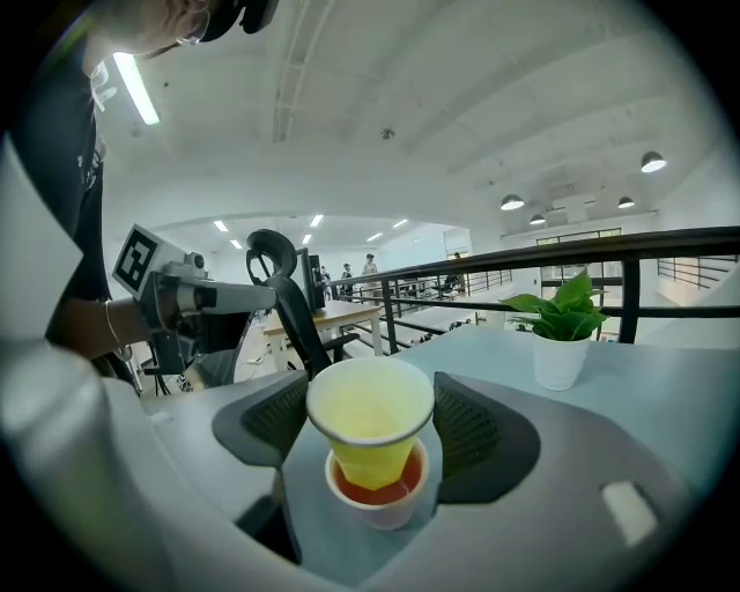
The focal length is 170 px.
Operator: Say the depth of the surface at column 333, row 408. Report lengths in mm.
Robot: roughly 79 millimetres
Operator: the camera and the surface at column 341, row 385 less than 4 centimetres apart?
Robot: no
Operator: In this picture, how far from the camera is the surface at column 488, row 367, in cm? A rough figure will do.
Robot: roughly 34 centimetres
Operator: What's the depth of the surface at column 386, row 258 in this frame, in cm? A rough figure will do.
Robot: roughly 573 centimetres
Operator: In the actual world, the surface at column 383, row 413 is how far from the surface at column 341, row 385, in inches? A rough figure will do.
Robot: roughly 1 inch
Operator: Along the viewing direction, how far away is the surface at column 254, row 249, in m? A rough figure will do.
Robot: roughly 0.50 metres
